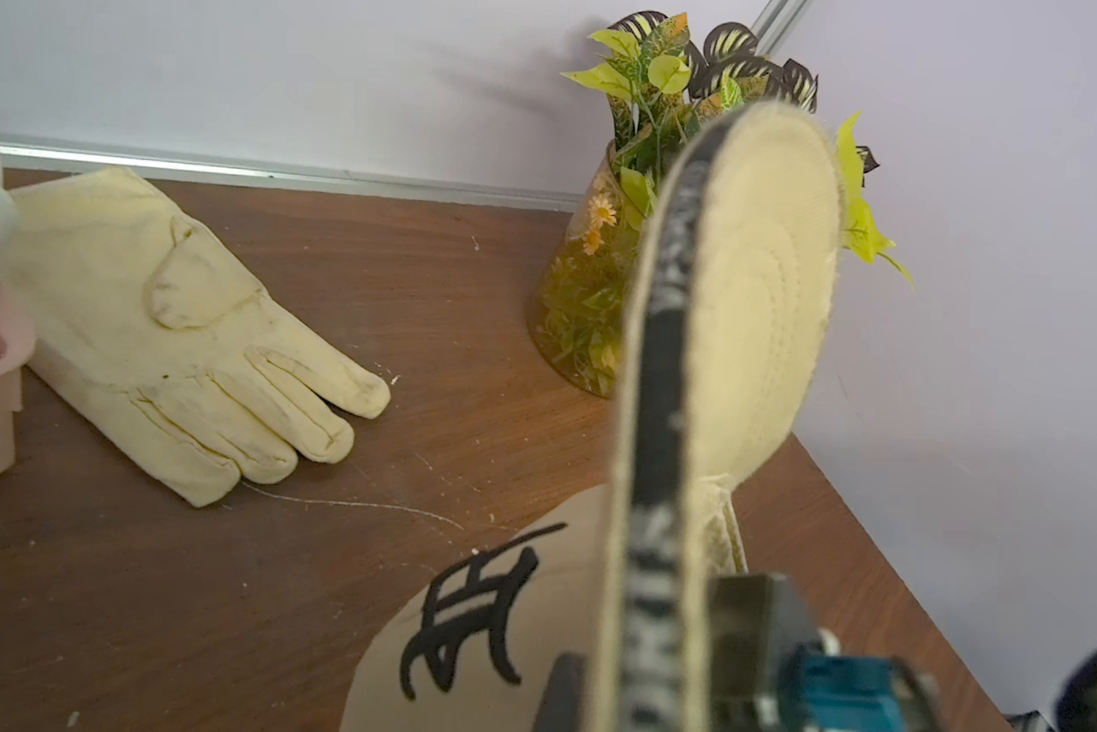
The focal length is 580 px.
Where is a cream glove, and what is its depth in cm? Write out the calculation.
Location: (172, 352)
Endpoints: (93, 422), (235, 258)
Span in pixels = √((235 - 93)² + (422 - 258)²) = 217 px
True span ≈ 13.0 cm
Distance from the camera = focal length × true span / span in pixels = 580 × 13.0 / 217 = 34.7 cm
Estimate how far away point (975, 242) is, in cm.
56.4
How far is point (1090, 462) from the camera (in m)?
0.52
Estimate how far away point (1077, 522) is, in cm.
52.8
